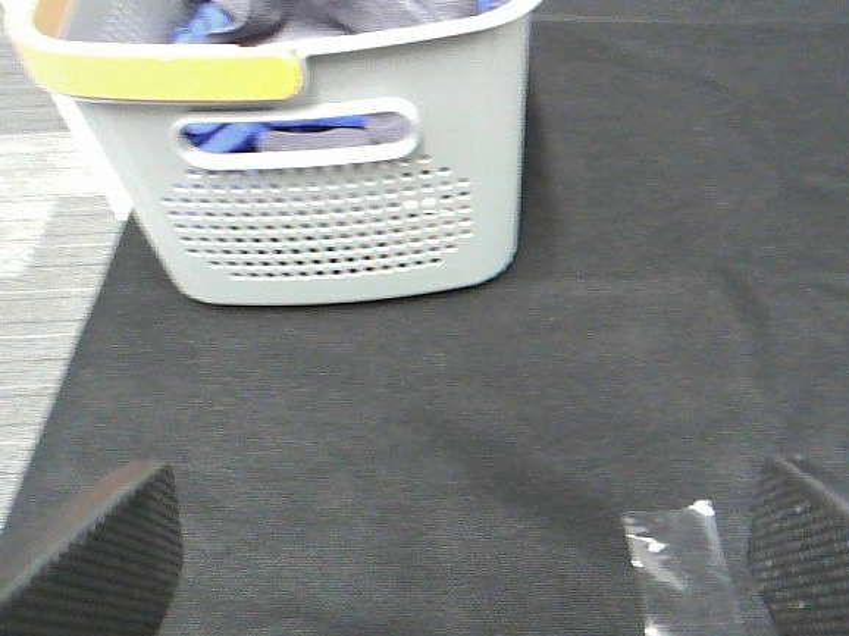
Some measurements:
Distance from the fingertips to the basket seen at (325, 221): 316 mm.
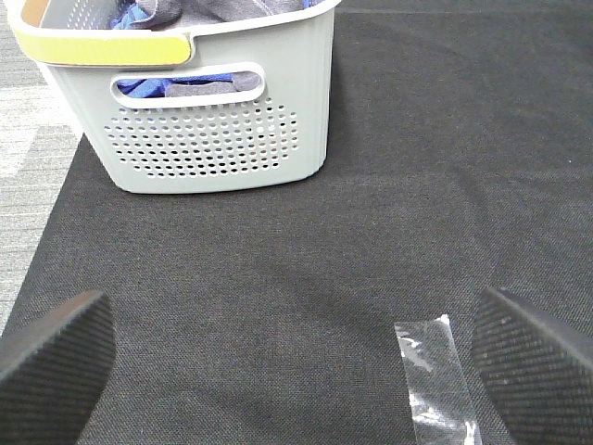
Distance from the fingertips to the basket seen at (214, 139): 315 mm.
